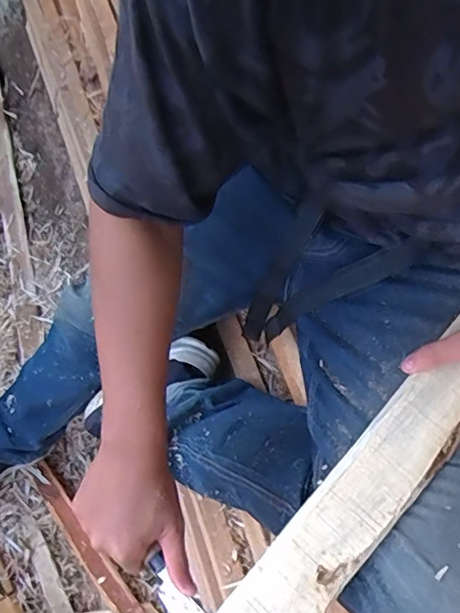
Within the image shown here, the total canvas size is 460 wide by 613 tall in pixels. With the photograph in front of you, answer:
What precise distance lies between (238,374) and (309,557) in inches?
13.26

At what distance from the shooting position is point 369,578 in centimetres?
41.5

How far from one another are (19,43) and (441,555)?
1478 mm

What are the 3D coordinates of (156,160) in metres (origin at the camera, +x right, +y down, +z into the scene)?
(-0.049, -0.095, 0.335)

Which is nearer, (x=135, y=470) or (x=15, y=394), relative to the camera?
(x=135, y=470)

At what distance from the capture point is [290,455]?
0.53 metres

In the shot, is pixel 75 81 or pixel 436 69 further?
pixel 75 81

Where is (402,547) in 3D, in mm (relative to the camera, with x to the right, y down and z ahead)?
(136, 191, 407)

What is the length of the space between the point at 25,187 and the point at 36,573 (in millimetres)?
862

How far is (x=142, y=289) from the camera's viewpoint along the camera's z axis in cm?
39.9

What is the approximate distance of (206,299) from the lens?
1.959 feet

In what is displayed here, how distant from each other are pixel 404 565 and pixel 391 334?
189 millimetres

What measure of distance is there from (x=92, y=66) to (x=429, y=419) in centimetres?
99.9

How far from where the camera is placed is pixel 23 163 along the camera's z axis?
1.25m

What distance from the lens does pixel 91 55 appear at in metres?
1.09

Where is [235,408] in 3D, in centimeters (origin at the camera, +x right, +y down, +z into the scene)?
(0.6, 12.6, 62.7)

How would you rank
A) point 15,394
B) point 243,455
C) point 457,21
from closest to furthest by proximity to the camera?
point 457,21, point 243,455, point 15,394

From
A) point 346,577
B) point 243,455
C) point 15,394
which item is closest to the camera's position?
point 346,577

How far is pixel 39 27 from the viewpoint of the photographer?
3.871 feet

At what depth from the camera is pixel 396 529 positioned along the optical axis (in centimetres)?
41.1

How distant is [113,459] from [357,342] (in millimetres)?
242

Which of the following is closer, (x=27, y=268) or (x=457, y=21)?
(x=457, y=21)

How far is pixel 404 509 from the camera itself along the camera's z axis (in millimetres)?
410
